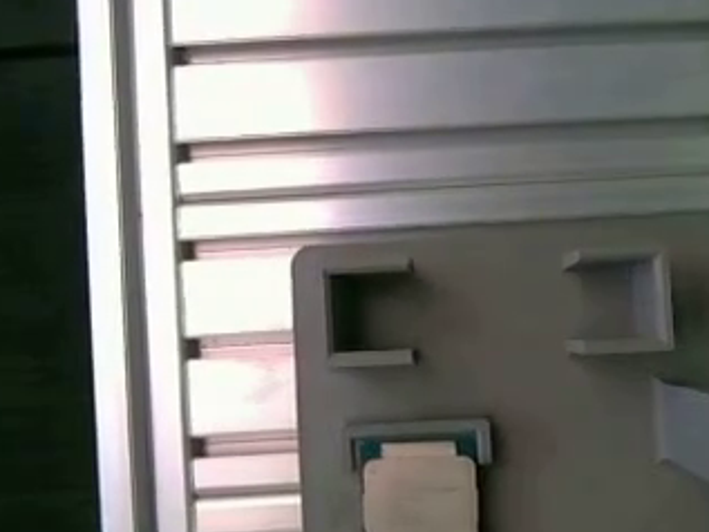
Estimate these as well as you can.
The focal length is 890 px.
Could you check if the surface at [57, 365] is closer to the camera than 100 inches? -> yes
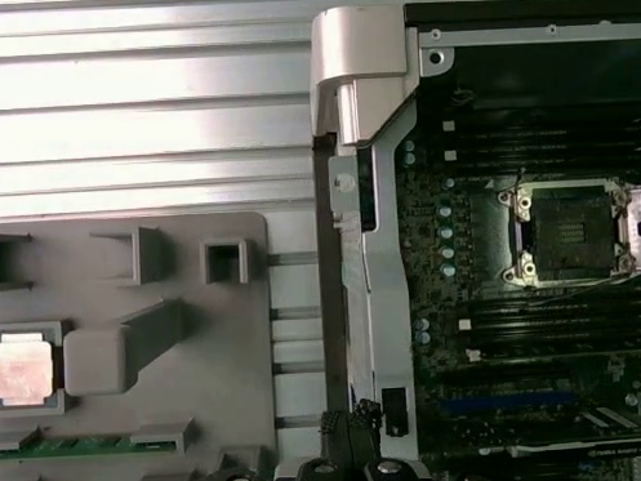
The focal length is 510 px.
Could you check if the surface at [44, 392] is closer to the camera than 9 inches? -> no
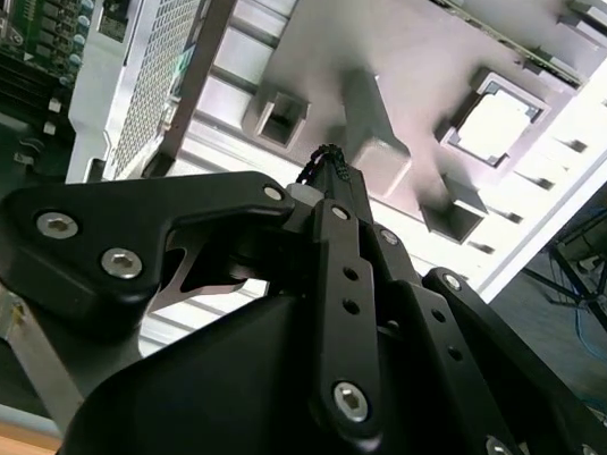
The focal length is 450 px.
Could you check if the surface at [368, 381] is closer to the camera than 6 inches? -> yes
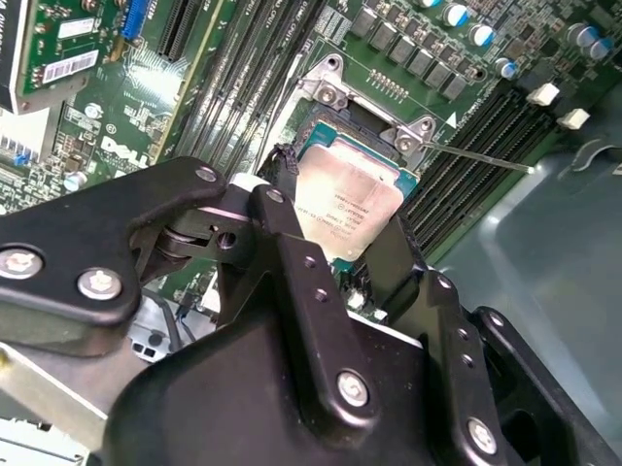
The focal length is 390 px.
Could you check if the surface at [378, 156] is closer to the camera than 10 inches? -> yes
